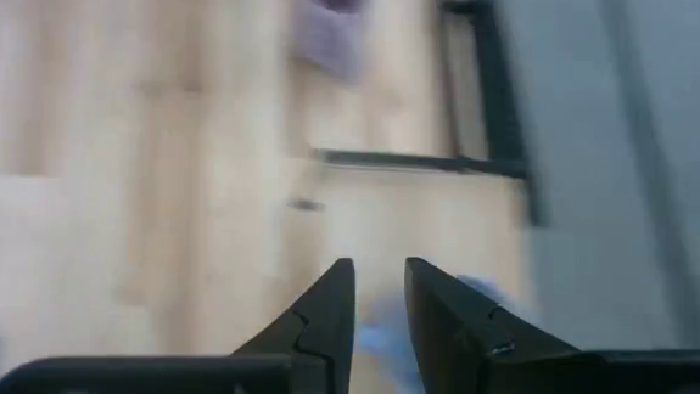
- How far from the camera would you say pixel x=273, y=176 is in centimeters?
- 49.1 centimetres
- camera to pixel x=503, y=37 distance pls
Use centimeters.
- 63.4 centimetres
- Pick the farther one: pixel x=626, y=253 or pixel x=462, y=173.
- pixel x=626, y=253
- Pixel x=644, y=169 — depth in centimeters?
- 177.5 centimetres
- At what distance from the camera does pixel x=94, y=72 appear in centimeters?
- 47.2 centimetres
